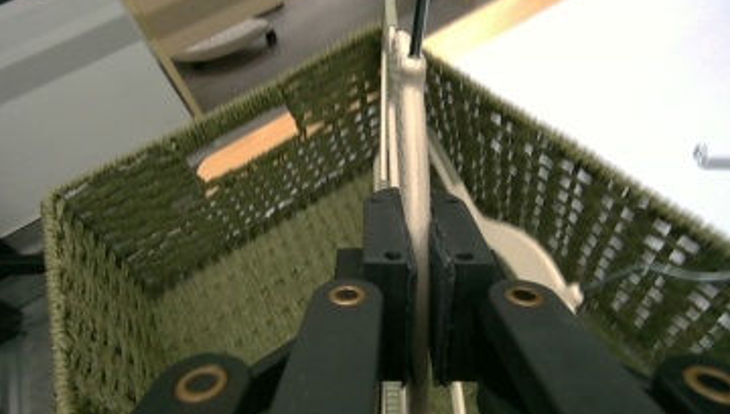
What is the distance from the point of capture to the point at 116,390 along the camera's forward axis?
8.78 inches

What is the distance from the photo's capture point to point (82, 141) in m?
1.25

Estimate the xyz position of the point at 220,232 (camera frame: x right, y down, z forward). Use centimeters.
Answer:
(-11.8, 2.1, 35.8)

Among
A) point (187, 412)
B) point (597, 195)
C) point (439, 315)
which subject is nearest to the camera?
point (187, 412)

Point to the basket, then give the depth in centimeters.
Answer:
(138, 201), 30.4 centimeters

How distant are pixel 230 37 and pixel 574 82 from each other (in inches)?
63.35

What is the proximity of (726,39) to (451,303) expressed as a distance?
19.83 inches

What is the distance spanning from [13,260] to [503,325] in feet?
4.43

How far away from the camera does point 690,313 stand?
0.669 feet

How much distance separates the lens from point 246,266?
1.153ft

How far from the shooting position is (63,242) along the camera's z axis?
0.829 feet

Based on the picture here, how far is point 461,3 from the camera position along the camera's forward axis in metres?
1.77

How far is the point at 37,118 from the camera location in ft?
3.79

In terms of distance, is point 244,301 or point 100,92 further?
point 100,92

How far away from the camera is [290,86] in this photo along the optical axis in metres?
0.32

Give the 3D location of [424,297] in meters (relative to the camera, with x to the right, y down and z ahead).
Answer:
(0.012, 0.018, 0.089)

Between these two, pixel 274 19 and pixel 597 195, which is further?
pixel 274 19

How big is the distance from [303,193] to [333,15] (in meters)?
1.75
